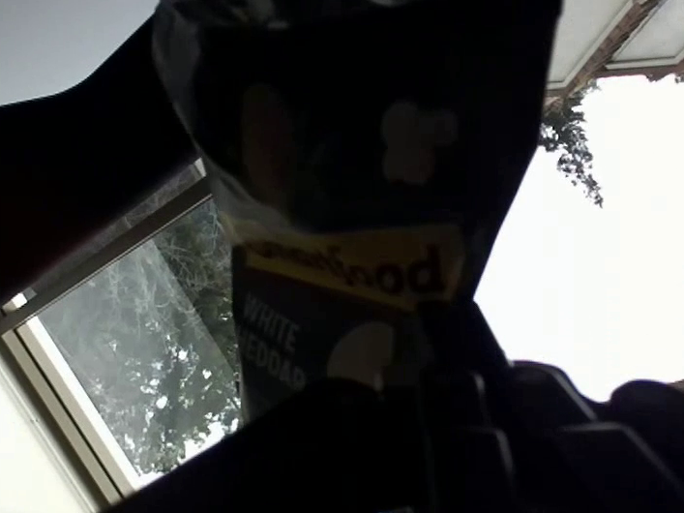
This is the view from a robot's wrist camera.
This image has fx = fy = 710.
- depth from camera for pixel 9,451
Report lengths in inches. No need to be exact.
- Approximately 87 in.
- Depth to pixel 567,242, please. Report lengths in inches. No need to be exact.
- 77 in.
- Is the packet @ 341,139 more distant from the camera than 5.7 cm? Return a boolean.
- True
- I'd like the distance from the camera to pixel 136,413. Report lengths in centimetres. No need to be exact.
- Approximately 250 cm.
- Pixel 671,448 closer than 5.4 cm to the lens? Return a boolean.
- False
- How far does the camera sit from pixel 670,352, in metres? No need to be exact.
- Depth: 1.78 m.
